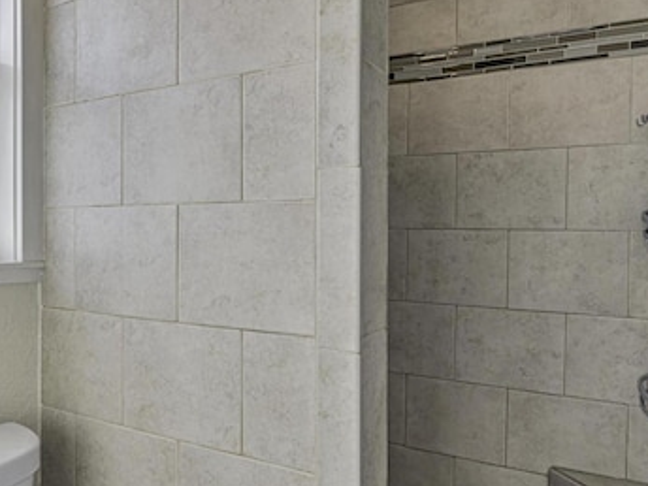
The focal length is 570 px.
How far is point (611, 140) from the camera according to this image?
5.49 ft

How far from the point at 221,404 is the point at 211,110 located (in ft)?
1.90

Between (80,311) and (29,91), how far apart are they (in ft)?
1.76

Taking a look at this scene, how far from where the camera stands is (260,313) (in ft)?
3.48

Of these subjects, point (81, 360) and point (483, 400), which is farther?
point (483, 400)

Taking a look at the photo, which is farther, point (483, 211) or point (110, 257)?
point (483, 211)

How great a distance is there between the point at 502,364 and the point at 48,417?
132cm

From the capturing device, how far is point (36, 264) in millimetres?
1347

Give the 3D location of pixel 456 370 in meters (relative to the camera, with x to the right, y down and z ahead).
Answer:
(0.44, 0.42, 1.89)

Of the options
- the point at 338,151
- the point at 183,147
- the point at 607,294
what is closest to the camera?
the point at 338,151

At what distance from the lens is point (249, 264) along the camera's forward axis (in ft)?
3.52

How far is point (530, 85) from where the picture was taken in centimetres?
178

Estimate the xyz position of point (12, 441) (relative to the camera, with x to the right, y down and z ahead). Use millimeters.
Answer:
(-632, 402, 1138)

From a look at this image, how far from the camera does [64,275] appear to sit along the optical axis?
1337mm

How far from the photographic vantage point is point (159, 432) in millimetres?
1190

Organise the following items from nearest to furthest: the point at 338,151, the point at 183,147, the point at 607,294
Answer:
the point at 338,151, the point at 183,147, the point at 607,294

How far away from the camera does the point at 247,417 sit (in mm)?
1079

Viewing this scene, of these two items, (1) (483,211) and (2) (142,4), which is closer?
(2) (142,4)

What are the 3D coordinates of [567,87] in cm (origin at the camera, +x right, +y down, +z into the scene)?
(74, -47, 173)

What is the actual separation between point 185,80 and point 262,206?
325 mm

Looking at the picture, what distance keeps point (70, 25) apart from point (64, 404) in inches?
35.4

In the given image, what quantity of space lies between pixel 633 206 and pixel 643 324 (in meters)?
0.34

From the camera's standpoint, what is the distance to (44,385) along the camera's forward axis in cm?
138
